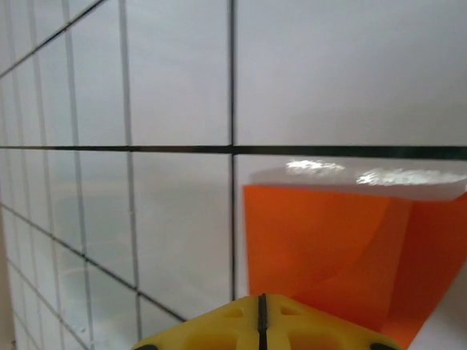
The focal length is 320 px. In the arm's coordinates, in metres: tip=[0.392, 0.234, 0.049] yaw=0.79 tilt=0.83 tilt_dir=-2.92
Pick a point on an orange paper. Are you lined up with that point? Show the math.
Orange paper: at (372, 260)
Going straight down, the gripper lands at: (321, 284)
Error right in the picture ≈ 0.020 m
Error up in the picture ≈ 0.011 m
Picture right, in the arm's axes = (cos(yaw), sin(yaw)) = (cos(0.79), sin(0.79)) = (0.704, 0.710)
Picture up, in the arm's axes = (-sin(yaw), cos(yaw)) = (-0.710, 0.704)
Move = error right × picture right + error up × picture up = 0.020 × (0.704, 0.710) + 0.011 × (-0.710, 0.704) = (0.006, 0.022) m
Goal = tip + move = (0.392, 0.234) + (0.006, 0.022) = (0.398, 0.256) m
Length of the move = √(0.006² + 0.022²) = 0.023 m
Lined up (within 0.02 m)? 0.023 ≥ 0.02, so no
